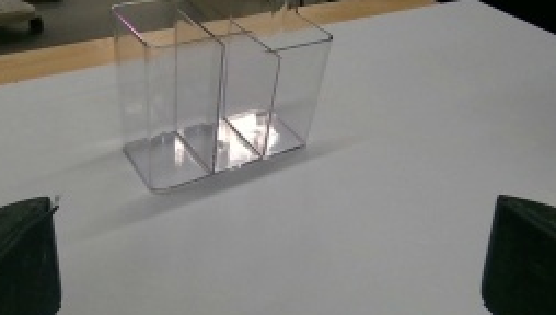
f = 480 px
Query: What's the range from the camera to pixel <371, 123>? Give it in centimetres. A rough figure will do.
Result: 40 centimetres
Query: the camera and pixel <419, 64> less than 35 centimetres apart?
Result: no
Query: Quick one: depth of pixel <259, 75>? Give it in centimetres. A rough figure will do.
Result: 29 centimetres
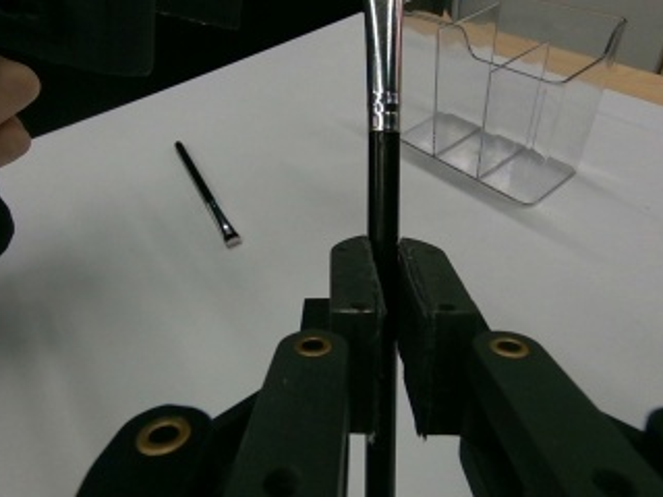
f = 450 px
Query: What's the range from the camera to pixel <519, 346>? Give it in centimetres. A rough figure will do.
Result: 7 centimetres
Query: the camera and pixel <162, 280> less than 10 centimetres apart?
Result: no
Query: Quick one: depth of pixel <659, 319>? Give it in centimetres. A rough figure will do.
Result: 22 centimetres
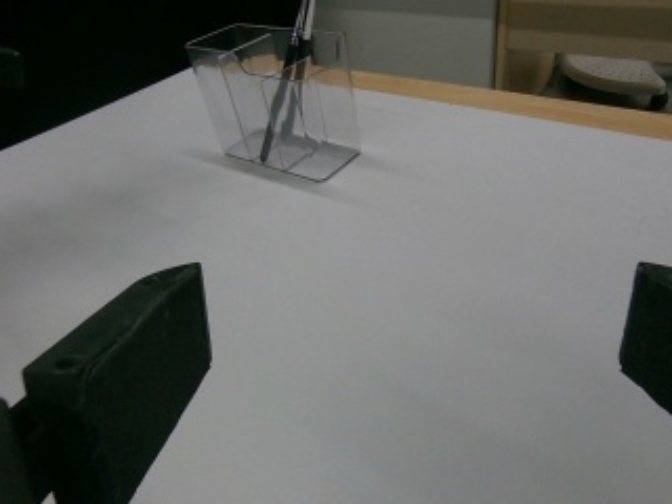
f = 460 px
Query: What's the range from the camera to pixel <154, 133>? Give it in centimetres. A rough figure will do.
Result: 51 centimetres
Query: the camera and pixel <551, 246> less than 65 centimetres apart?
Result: yes
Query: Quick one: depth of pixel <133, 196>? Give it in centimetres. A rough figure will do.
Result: 41 centimetres
